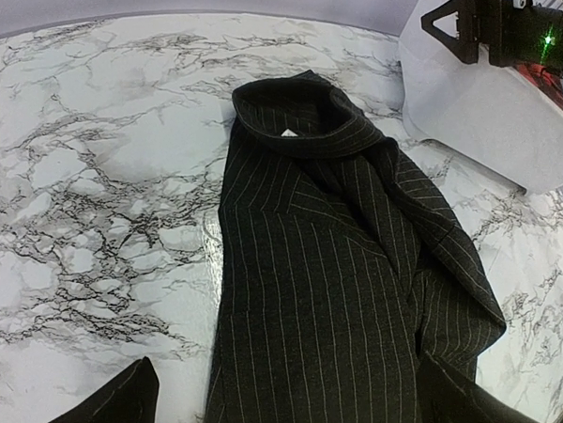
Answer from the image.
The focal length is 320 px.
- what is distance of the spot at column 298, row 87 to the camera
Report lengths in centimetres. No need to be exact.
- Around 32 centimetres.
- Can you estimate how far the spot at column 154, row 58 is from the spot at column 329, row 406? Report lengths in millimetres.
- Around 394 millimetres.
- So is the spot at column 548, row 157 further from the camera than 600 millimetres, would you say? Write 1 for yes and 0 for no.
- 0
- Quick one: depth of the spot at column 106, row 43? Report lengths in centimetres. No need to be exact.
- Around 32 centimetres.
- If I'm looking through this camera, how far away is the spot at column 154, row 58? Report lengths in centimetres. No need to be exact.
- Around 33 centimetres.
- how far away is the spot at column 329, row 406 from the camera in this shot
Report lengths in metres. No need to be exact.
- Around 0.19 metres.
